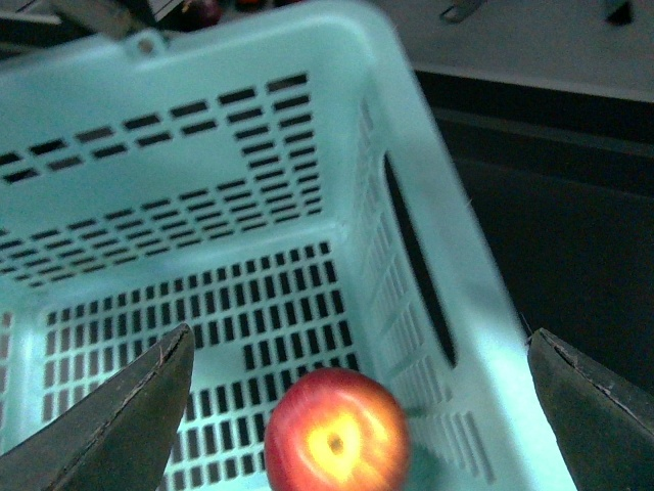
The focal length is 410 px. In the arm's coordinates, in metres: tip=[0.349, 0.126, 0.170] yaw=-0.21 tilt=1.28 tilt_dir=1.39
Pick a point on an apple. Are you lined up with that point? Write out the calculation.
Apple: at (337, 435)
Going straight down, the gripper lands at: (363, 482)
Gap right in the image ≈ -0.013 m
Gap up in the image ≈ 0.021 m
Image right, in the arm's axes = (cos(yaw), sin(yaw)) = (cos(-0.21), sin(-0.21)) = (0.978, -0.208)
Image up, in the arm's axes = (-sin(yaw), cos(yaw)) = (0.208, 0.978)
Move = gap right × image right + gap up × image up = -0.013 × (0.978, -0.208) + 0.021 × (0.208, 0.978) = (-0.008, 0.023) m
New position = tip + move = (0.349, 0.126) + (-0.008, 0.023) = (0.341, 0.149) m
Distance to move = √((-0.008)² + 0.023²) = 0.024 m
Lined up (within 0.02 m)? 0.024 ≥ 0.02, so no
